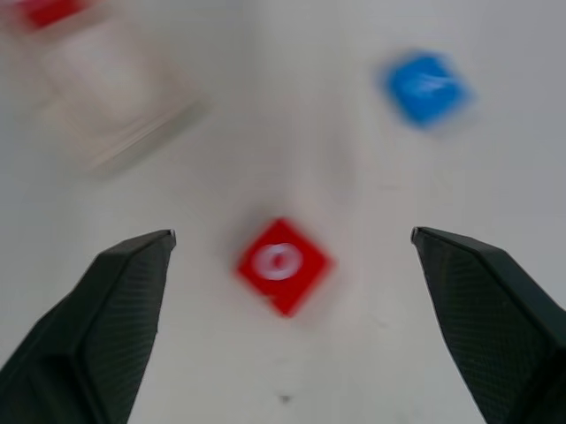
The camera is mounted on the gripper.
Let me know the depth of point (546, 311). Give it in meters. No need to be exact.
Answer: 0.06 meters
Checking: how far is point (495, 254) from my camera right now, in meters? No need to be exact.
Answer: 0.07 meters
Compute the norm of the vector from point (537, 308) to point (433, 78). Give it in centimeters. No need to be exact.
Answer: 16 centimeters
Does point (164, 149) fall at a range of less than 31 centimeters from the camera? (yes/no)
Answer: yes
